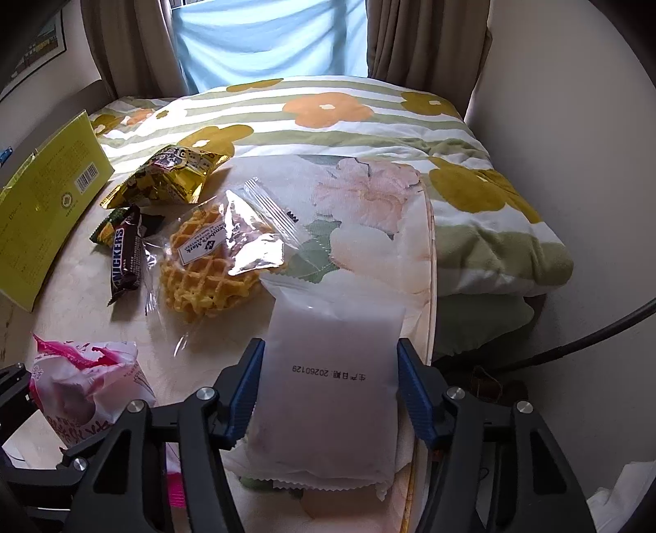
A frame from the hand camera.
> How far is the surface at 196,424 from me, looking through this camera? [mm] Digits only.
59
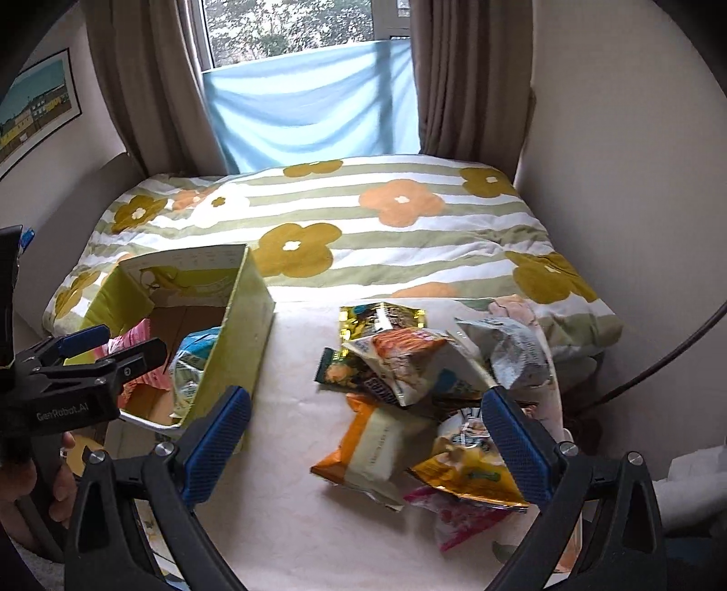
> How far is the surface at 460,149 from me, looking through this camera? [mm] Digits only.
1134
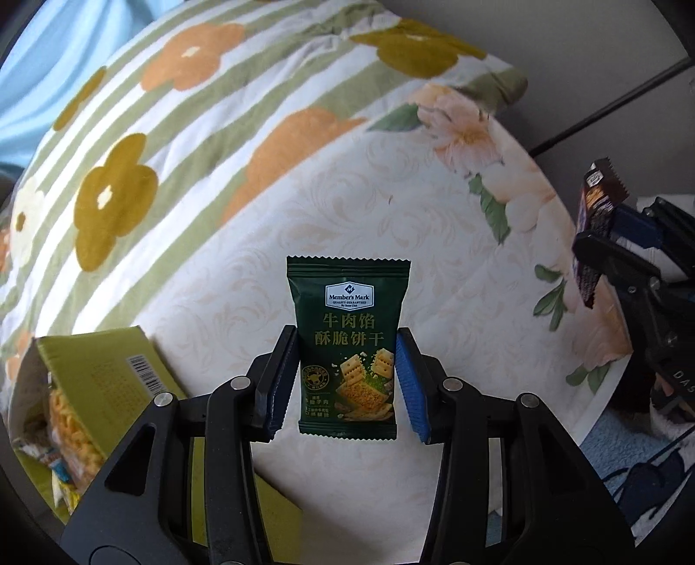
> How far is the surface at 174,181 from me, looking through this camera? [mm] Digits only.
424
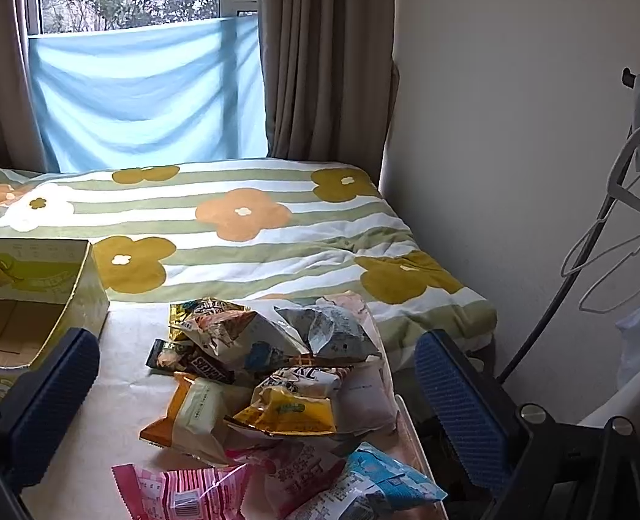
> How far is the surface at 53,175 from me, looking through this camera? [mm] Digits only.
1248
